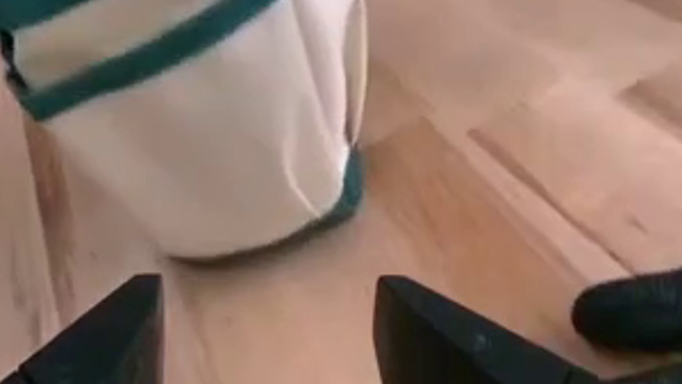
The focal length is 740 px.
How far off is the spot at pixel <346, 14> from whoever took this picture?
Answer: About 9.7 in
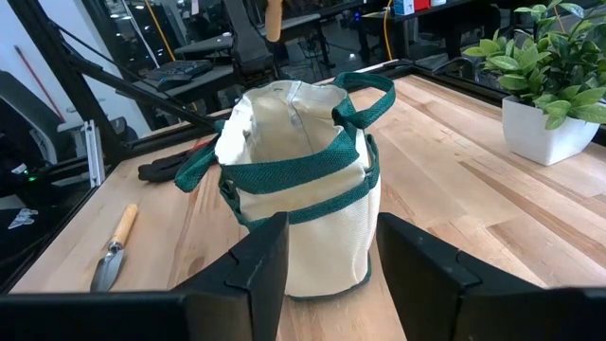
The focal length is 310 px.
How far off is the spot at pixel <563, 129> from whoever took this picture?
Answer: About 12.1 in
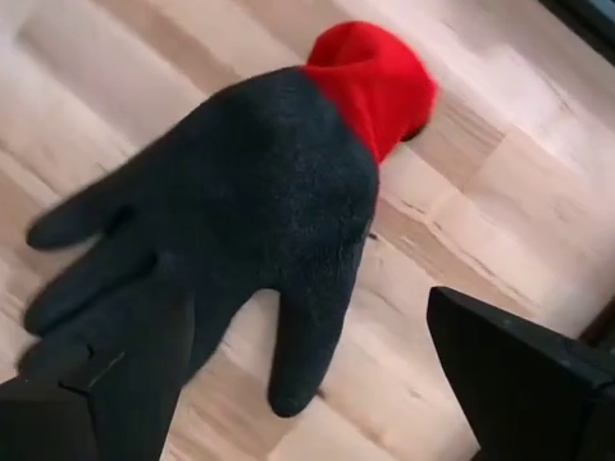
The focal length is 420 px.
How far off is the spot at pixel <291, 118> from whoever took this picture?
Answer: About 7.1 in
